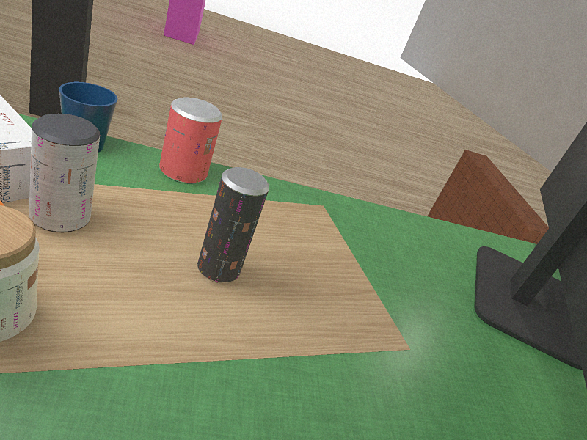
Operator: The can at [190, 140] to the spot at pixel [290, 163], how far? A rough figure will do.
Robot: 71 inches
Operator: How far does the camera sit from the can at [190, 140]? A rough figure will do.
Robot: 27 inches
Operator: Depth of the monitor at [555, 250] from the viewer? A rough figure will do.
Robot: 27 inches
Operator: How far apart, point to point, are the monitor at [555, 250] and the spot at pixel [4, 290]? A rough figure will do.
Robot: 26 inches
